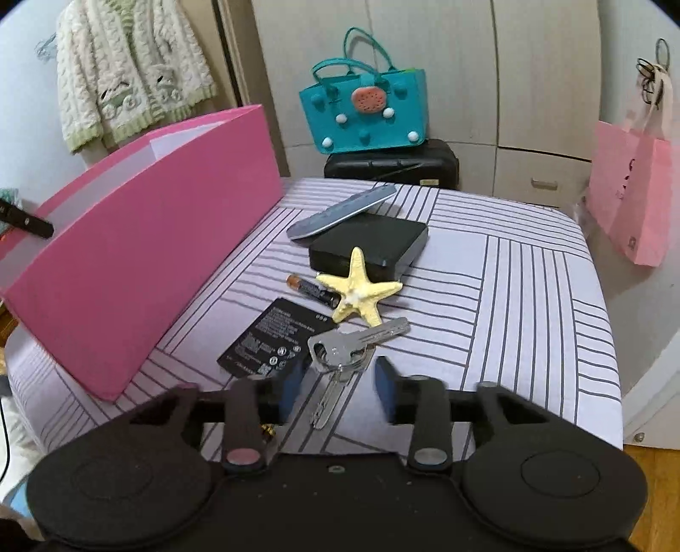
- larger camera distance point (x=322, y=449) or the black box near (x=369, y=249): the black box near (x=369, y=249)
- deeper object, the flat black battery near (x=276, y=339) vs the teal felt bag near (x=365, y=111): the teal felt bag
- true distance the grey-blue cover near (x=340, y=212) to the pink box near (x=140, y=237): 15.5 centimeters
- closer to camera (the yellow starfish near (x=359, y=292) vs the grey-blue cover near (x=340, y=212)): the yellow starfish
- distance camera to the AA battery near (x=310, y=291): 22.0 centimeters
